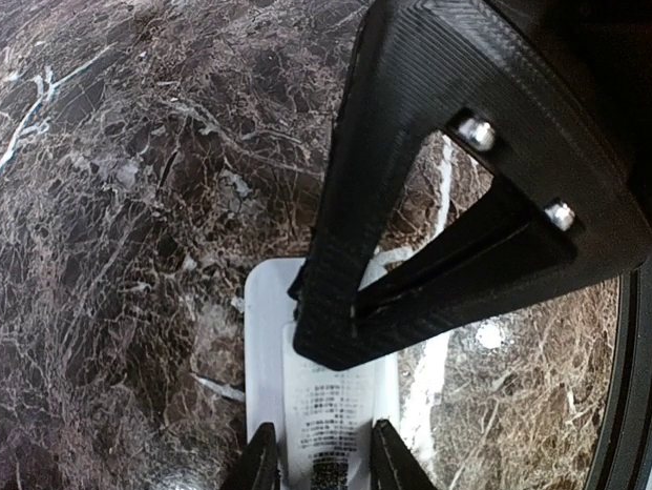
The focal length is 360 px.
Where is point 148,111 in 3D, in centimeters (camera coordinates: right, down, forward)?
(-8.4, -6.3, 14.9)

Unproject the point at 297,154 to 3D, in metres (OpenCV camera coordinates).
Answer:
(-0.012, -0.038, 0.148)

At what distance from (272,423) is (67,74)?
0.208 meters

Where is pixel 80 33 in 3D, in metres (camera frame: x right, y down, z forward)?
(-0.156, -0.136, 0.165)

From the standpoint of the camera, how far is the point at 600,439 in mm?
120

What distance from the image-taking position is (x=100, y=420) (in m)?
0.105

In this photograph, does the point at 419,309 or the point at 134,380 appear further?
the point at 134,380

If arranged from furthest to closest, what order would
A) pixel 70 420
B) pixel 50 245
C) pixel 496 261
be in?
pixel 50 245, pixel 70 420, pixel 496 261

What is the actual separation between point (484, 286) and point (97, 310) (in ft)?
0.432

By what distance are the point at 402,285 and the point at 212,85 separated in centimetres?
13.5

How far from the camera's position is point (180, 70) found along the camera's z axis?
0.159 metres

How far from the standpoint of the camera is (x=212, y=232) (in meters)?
0.134

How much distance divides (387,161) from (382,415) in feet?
0.257

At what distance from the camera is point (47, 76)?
0.152 metres

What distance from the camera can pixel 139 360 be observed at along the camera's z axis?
0.378 feet

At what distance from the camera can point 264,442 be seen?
78 mm

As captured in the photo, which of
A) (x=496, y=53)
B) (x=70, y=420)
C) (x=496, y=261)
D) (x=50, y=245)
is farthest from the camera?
(x=50, y=245)

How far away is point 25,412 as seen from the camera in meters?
0.100

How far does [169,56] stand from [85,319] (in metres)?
0.137

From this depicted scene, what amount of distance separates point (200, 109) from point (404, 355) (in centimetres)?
13.7

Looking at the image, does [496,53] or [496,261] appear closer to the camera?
[496,53]

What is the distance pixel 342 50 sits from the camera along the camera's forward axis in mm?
172

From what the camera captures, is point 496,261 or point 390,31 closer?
point 390,31
